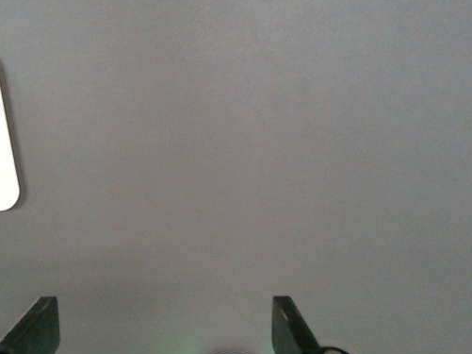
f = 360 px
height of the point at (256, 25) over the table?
0 millimeters
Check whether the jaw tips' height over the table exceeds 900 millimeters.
no
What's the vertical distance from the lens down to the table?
590 millimeters
